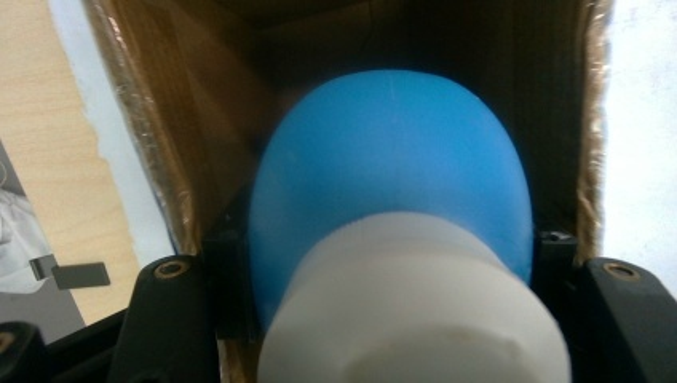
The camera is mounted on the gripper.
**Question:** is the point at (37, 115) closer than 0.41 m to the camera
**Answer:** yes

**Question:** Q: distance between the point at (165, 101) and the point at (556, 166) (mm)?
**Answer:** 92 mm

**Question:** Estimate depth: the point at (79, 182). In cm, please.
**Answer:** 26.8 cm

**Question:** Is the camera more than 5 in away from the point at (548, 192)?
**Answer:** no

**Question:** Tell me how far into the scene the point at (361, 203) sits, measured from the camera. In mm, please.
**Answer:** 69 mm

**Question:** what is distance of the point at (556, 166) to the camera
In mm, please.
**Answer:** 79 mm

